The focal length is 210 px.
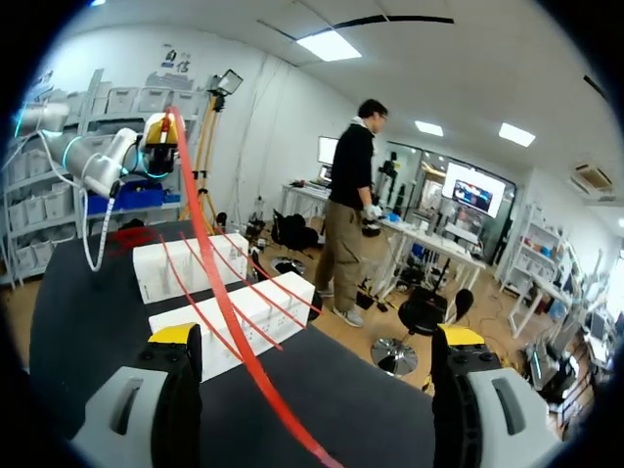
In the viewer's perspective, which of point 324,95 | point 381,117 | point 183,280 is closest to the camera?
point 183,280

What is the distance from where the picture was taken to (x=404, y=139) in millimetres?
4913

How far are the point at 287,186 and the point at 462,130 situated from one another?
3.524 meters

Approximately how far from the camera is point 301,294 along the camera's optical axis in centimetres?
34.0

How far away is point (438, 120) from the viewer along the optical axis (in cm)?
298.4

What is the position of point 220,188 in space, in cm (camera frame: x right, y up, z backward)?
(-120.5, 60.2, -248.7)

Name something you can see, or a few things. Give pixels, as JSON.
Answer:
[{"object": "tape", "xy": [217, 288]}]

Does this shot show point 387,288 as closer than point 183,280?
No

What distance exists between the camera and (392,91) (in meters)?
2.611

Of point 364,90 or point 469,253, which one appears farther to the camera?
point 364,90

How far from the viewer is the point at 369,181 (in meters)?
1.248

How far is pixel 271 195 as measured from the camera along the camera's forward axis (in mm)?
3196

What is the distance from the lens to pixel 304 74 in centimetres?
266.9

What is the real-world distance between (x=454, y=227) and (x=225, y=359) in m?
2.080

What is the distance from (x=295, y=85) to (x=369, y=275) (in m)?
2.988

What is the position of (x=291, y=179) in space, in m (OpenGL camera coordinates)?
(-0.343, 0.923, -3.419)

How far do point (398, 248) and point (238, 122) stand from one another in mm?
2405

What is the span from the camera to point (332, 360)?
32.7 cm
